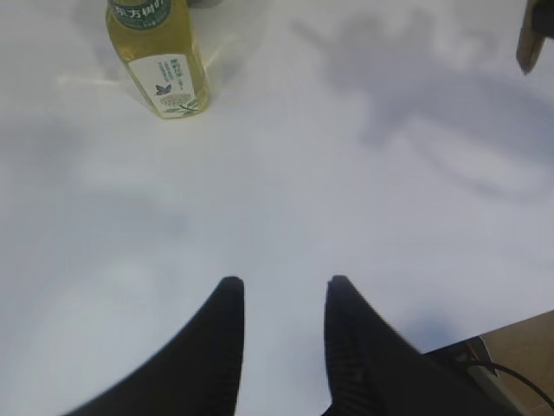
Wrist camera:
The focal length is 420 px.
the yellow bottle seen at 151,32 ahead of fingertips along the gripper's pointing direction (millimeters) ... 226
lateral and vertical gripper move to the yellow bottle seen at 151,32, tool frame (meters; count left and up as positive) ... (0.094, 0.071)
